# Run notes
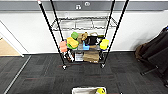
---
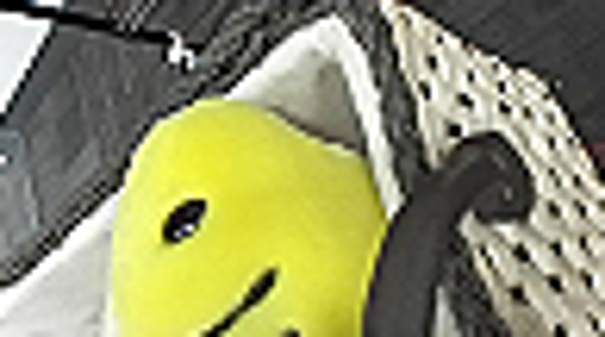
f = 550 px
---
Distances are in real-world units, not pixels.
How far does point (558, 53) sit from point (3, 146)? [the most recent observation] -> around 193 cm
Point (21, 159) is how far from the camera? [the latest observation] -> around 194 cm
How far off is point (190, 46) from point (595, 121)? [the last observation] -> around 80 cm
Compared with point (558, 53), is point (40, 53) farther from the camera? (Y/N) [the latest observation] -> Y
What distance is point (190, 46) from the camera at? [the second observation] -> around 116 cm
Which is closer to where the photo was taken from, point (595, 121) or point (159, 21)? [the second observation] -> point (595, 121)
